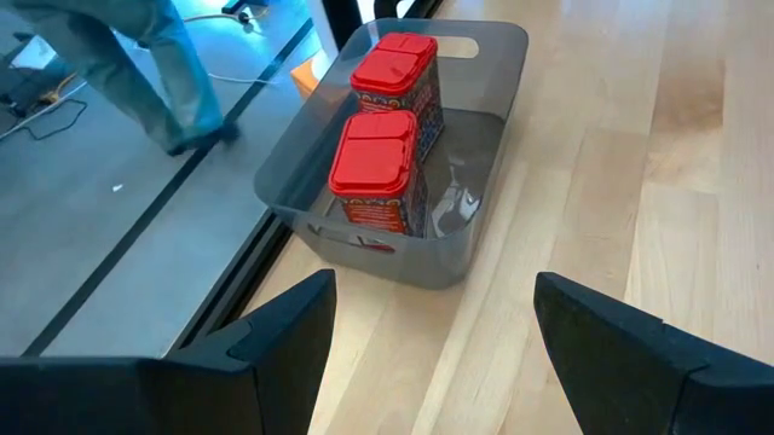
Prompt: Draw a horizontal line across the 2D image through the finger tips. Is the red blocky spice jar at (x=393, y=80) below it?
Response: No.

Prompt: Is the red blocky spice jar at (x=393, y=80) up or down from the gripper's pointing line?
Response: Up.

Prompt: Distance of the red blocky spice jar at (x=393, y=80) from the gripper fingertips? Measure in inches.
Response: 7.8 inches.

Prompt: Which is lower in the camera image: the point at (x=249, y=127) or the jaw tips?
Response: The jaw tips.

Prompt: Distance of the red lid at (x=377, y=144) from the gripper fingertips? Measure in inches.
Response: 5.7 inches.

